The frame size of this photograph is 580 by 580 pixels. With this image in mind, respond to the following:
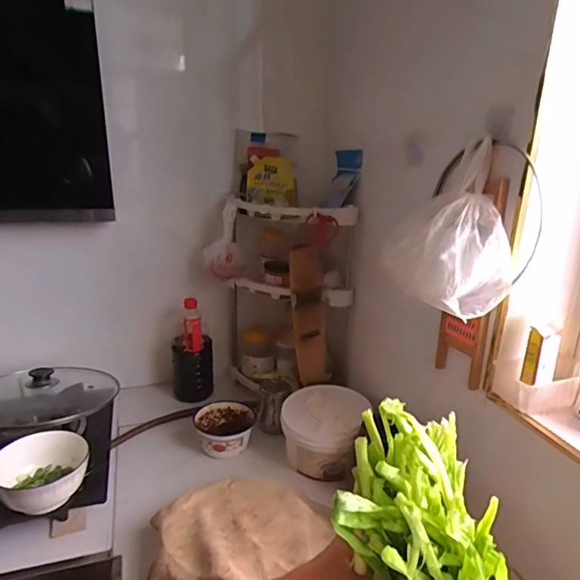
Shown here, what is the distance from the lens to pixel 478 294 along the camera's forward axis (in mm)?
660

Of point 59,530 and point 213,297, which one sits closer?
point 59,530

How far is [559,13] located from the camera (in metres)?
0.599

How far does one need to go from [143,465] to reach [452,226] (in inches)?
33.93

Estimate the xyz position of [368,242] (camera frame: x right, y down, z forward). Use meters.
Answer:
(0.186, -0.114, 1.097)

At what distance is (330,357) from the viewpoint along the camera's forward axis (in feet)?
4.040

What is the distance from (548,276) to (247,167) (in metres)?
0.805

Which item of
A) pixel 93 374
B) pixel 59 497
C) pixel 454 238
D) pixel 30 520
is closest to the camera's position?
pixel 454 238

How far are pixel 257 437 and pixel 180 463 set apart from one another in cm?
19.2

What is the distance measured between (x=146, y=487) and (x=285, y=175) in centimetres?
84.4

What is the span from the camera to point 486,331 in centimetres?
74.2

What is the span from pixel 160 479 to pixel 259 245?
2.131ft

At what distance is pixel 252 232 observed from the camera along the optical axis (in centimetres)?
128.0

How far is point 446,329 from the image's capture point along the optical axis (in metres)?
0.822

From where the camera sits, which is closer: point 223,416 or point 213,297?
point 223,416

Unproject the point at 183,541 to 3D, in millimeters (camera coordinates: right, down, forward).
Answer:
(-174, 411, 755)

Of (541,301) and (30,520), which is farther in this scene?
(30,520)

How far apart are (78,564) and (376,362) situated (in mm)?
743

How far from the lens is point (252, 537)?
75.2 cm

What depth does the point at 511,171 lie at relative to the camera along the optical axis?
0.694 meters

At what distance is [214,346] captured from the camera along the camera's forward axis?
4.545ft

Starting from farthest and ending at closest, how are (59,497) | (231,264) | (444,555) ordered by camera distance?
(231,264)
(59,497)
(444,555)

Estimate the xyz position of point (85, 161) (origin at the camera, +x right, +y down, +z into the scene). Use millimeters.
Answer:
(-653, -409, 1476)
